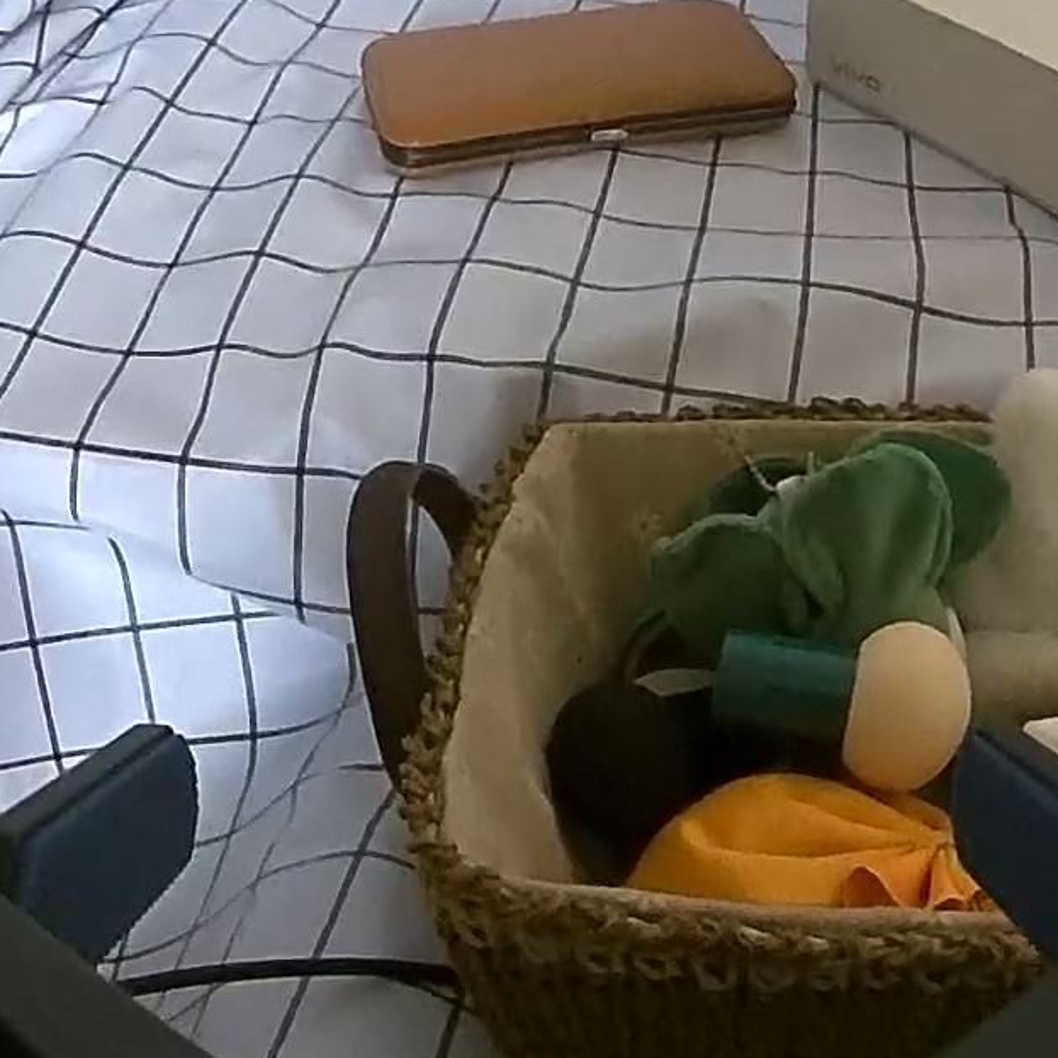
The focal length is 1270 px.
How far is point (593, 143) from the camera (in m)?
0.422
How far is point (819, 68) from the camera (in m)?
0.460
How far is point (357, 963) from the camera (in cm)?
26.4
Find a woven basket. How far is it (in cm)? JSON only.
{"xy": [722, 980], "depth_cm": 18.6}
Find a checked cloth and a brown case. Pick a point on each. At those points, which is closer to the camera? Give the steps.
Checked cloth: at (264, 292), depth ≈ 37.8 cm
Brown case: at (578, 84), depth ≈ 43.0 cm
Comparison: 37.8 < 43.0
Answer: checked cloth
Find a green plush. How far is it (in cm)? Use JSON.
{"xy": [824, 530], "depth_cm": 29.2}
